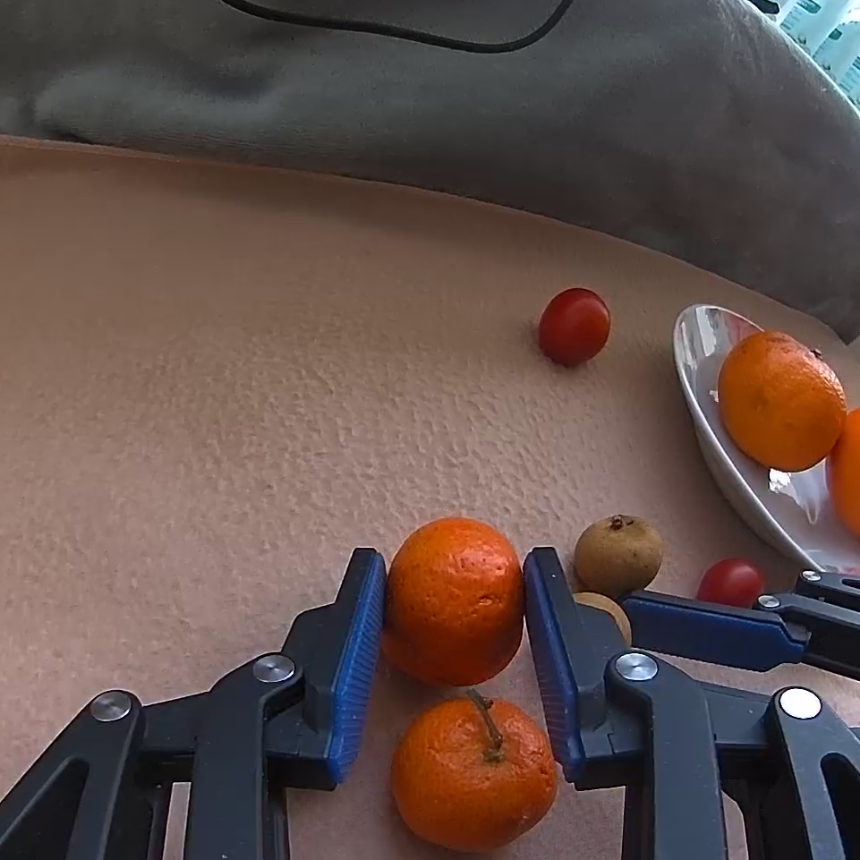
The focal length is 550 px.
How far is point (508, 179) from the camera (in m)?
0.25
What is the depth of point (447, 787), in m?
0.09
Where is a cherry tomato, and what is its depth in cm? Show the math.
Pixel: (574, 327)
Opposite edges: (545, 356), (603, 299)
Span in pixels = sqrt((603 - 545)**2 + (356 - 299)**2) = 81 px
True span ~ 3.5 cm
Depth = focal length * true span / span in pixels = 550 * 3.5 / 81 = 23.8 cm
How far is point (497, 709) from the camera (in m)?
0.11
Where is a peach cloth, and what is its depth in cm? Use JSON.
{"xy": [63, 410], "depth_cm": 12.8}
